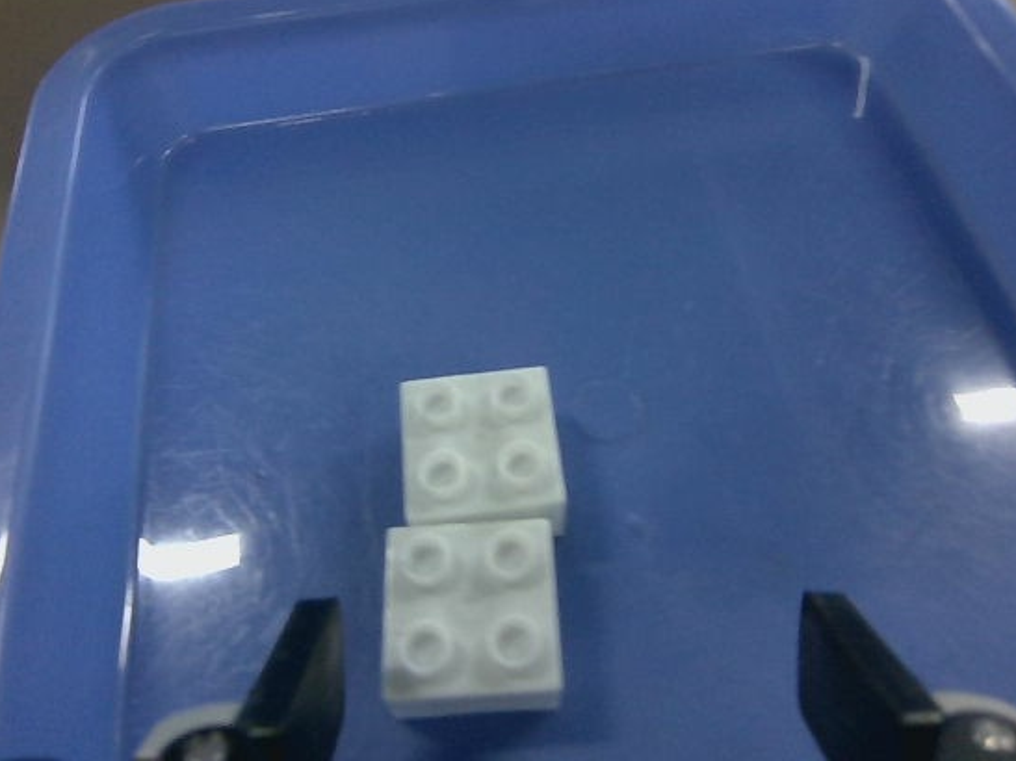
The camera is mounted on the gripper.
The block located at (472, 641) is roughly 3 cm across.
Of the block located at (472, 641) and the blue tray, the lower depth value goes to the block.
